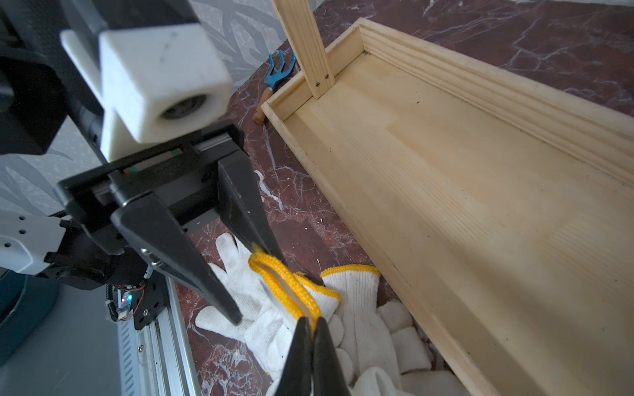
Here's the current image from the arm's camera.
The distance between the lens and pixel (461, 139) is 28 centimeters.
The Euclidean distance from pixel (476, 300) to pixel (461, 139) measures 18 centimeters.
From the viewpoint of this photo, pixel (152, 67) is 6 centimeters away.
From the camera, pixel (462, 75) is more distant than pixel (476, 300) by 7 centimeters.
